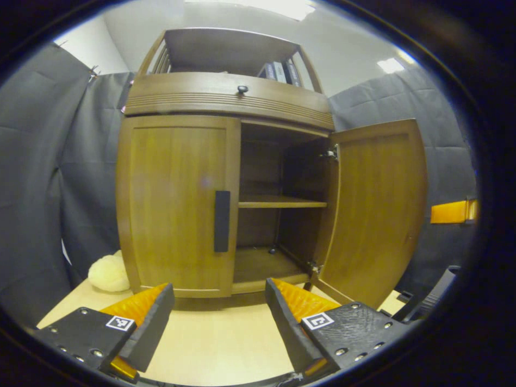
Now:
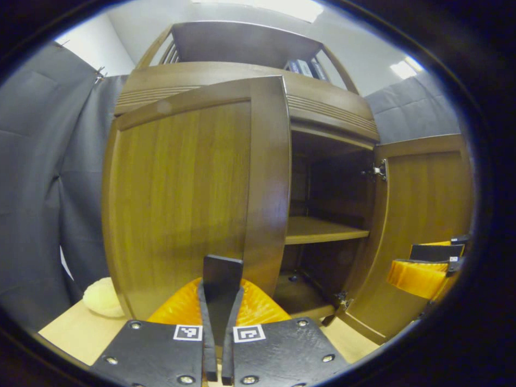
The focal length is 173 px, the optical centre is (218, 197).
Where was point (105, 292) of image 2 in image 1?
[109, 266]
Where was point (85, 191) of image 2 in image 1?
[84, 180]
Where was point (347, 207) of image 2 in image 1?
[311, 185]
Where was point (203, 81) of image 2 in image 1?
[192, 89]
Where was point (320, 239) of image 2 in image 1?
[283, 205]
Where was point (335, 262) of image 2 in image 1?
[305, 232]
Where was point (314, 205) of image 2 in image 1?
[286, 186]
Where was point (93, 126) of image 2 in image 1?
[89, 121]
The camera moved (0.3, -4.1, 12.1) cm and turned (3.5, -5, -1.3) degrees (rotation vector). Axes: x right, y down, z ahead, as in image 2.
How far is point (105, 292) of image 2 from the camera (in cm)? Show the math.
Same point in image 1: (109, 266)
Lens distortion: too large to triangulate
Depth ≈ 36.7 cm
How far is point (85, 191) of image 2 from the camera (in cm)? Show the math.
Same point in image 1: (84, 180)
Lens distortion: too large to triangulate
Depth ≈ 69.6 cm
